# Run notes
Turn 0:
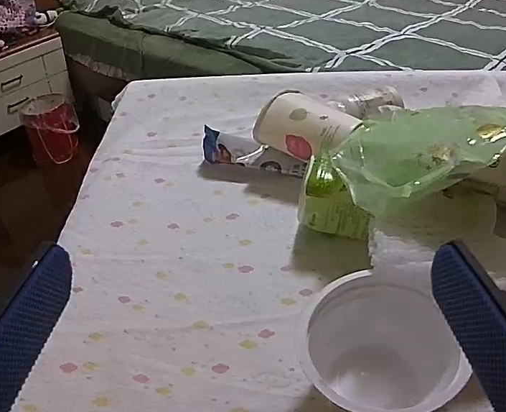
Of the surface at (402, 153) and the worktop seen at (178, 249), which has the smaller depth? surface at (402, 153)
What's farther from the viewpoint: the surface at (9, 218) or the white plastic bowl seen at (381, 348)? surface at (9, 218)
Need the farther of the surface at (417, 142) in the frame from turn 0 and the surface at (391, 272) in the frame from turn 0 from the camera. surface at (417, 142) in the frame from turn 0
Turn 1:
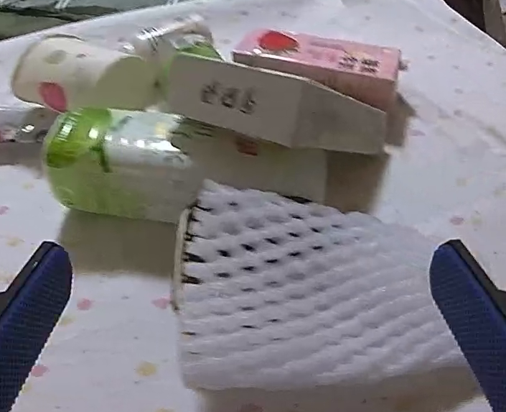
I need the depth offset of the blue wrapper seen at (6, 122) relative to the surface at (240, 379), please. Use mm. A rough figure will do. 146
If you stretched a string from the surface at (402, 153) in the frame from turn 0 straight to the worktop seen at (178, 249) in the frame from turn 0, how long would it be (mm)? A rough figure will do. 189
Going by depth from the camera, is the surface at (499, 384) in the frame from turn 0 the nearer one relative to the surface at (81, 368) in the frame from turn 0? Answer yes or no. yes
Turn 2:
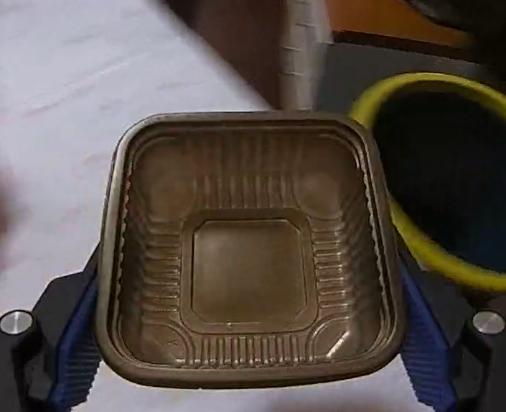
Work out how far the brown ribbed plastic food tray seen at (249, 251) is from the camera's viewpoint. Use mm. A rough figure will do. 116
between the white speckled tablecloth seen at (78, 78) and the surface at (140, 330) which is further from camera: white speckled tablecloth seen at (78, 78)
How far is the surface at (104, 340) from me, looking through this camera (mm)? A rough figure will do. 87
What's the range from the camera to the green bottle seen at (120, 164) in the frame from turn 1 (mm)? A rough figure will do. 216
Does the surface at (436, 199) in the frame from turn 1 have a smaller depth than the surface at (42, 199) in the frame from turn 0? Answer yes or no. yes
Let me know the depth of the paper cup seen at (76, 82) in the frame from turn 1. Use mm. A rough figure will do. 264
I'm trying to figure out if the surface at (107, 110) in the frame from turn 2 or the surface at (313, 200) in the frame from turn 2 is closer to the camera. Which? surface at (313, 200) in the frame from turn 2
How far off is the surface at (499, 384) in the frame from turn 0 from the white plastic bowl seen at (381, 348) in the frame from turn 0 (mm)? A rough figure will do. 203
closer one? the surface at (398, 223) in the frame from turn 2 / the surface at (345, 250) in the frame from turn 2 surface at (345, 250) in the frame from turn 2
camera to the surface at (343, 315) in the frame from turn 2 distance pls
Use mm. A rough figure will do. 105
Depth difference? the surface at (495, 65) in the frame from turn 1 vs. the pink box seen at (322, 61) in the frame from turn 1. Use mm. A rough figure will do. 69
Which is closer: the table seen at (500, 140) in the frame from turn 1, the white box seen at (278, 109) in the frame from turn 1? white box
